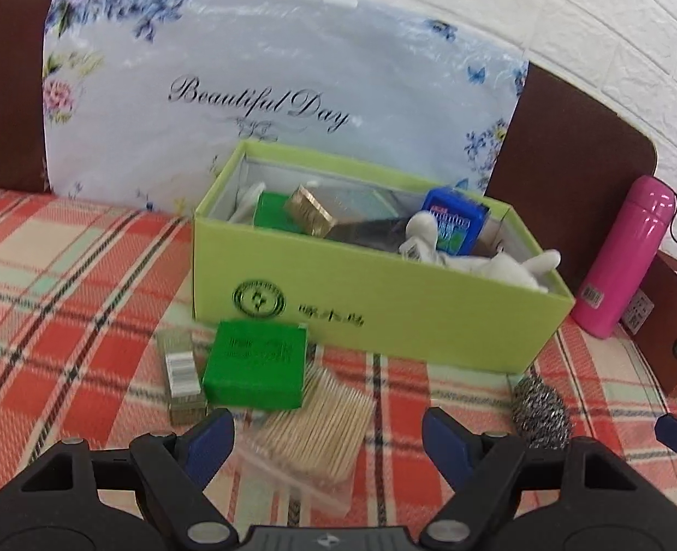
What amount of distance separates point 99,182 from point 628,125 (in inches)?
23.34

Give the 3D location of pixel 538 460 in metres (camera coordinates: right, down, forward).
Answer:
(0.050, 0.045, 0.084)

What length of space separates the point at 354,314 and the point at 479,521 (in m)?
0.219

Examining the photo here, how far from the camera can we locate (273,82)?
341 millimetres

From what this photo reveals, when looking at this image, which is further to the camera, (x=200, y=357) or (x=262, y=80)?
(x=262, y=80)

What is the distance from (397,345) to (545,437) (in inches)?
5.20

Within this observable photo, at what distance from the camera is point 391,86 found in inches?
13.52

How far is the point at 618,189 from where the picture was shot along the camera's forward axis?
1.276ft

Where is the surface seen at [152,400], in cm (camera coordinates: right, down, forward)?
(-11.5, 7.5, 22.2)

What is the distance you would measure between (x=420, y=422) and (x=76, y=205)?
0.402 meters

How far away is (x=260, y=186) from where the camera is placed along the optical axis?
0.369 meters

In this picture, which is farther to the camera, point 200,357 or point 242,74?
point 242,74

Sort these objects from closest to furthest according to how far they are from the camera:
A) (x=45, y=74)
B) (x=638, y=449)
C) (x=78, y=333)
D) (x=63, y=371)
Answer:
(x=63, y=371), (x=78, y=333), (x=638, y=449), (x=45, y=74)

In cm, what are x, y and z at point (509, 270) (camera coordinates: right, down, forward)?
(12.7, -0.5, 28.3)

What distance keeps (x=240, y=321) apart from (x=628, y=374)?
0.413 meters

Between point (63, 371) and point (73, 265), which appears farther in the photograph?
point (73, 265)

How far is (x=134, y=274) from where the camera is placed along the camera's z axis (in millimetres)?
306

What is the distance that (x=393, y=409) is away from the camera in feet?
0.870

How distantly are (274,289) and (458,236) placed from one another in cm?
16.7

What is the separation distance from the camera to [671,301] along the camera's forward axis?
0.373m

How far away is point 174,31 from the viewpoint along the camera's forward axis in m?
0.305

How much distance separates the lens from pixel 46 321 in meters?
0.242

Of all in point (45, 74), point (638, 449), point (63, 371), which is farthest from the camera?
point (45, 74)
